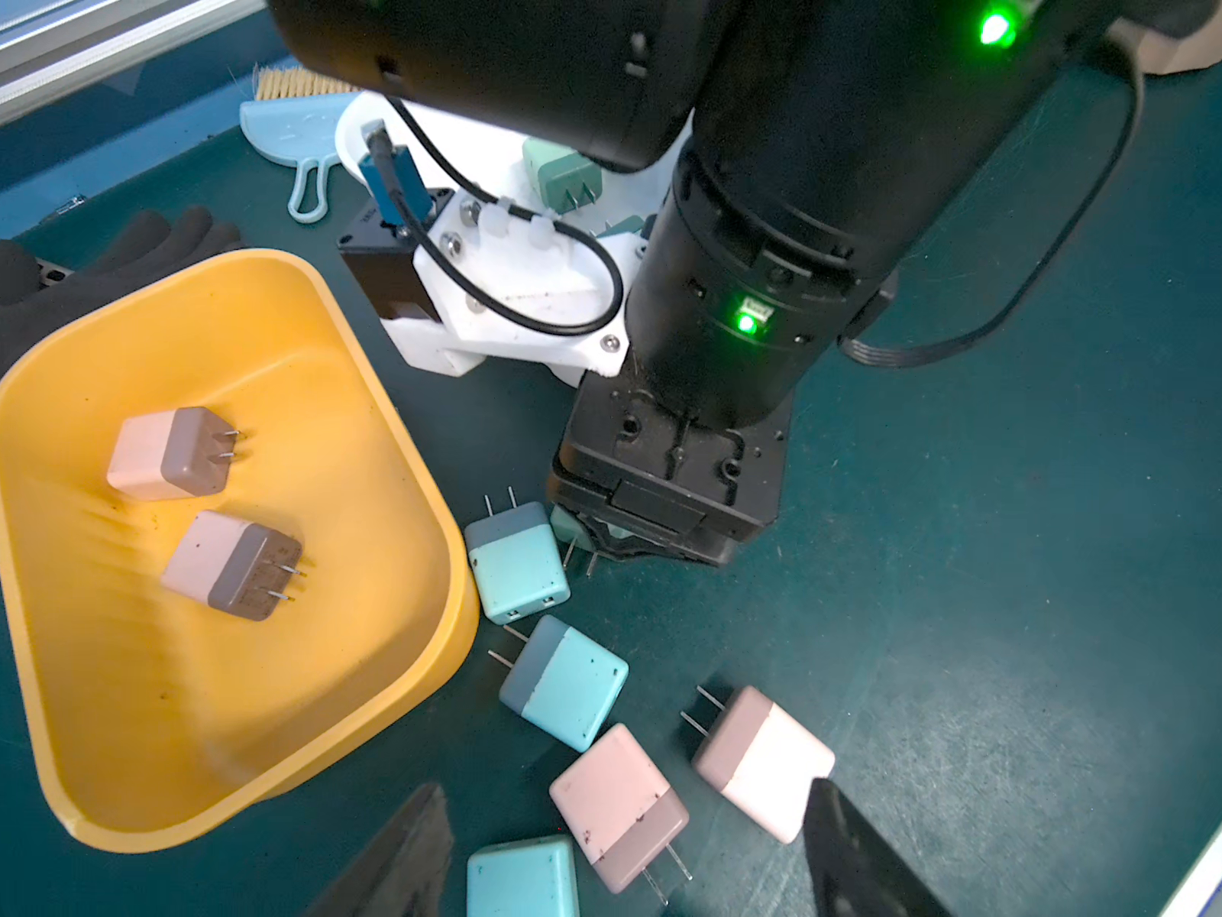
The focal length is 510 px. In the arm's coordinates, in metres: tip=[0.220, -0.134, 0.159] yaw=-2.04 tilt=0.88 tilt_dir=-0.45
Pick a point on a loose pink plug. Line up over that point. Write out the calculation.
Loose pink plug: pixel (621, 800)
Where the gripper would land: (636, 754)
Gap right in the picture: about -0.006 m
Gap up in the picture: about -0.014 m
Picture right, in the arm's axes = (cos(yaw), sin(yaw)) = (cos(-2.04), sin(-2.04)) = (-0.452, -0.892)
Picture up, in the arm's axes = (-sin(yaw), cos(yaw)) = (0.892, -0.452)
Move = gap right * picture right + gap up * picture up = -0.006 * (-0.452, -0.892) + (-0.014) * (0.892, -0.452) = (-0.010, 0.012) m
Goal = tip + move = (0.220, -0.134) + (-0.010, 0.012) = (0.210, -0.122) m
Distance to move = sqrt((-0.010)^2 + 0.012^2) = 0.016 m
Lined up already (within 0.02 m)? 0.016 < 0.02, so yes
